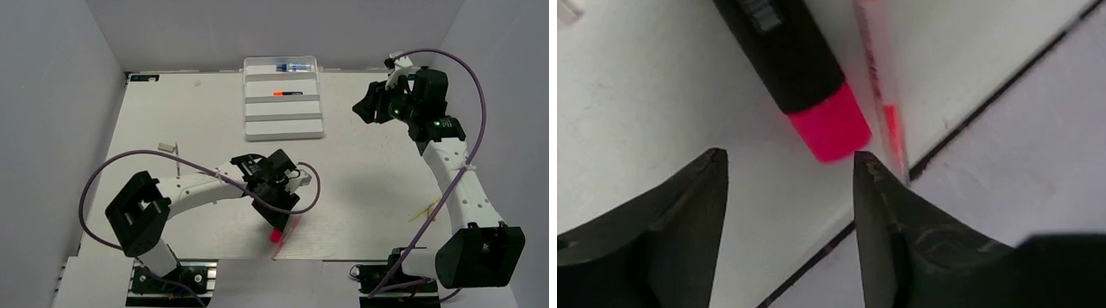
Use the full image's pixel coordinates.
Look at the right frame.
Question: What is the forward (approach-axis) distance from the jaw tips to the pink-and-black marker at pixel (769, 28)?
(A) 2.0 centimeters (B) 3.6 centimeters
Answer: (B)

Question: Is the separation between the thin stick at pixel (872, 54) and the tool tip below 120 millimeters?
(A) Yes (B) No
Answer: (A)

